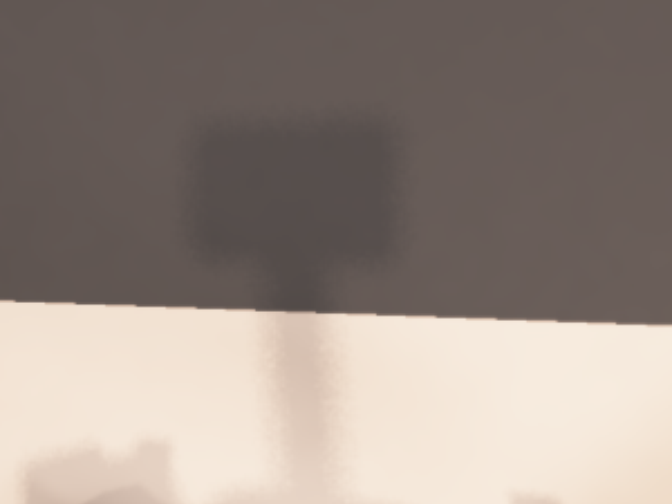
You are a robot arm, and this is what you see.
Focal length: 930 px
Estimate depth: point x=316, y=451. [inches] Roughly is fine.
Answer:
About 9 inches.
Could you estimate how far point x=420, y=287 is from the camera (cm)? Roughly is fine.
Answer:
About 21 centimetres.
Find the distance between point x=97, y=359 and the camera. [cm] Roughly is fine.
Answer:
About 25 centimetres.
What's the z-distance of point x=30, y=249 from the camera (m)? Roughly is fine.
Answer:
About 0.26 metres.
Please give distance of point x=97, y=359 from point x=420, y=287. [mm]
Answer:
About 92 millimetres.
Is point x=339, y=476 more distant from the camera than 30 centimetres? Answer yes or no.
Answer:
No.
